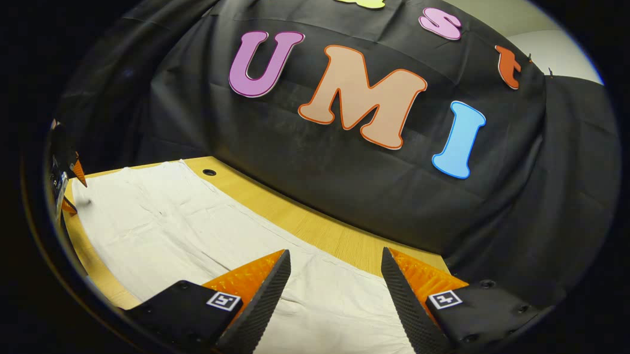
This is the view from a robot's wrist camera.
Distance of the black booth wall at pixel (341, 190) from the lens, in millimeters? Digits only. 607
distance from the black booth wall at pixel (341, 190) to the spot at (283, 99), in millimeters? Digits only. 381
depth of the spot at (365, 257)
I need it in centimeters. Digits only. 48
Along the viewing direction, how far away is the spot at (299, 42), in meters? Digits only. 0.47
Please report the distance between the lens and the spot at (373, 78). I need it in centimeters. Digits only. 48
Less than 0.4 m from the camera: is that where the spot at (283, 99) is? No.
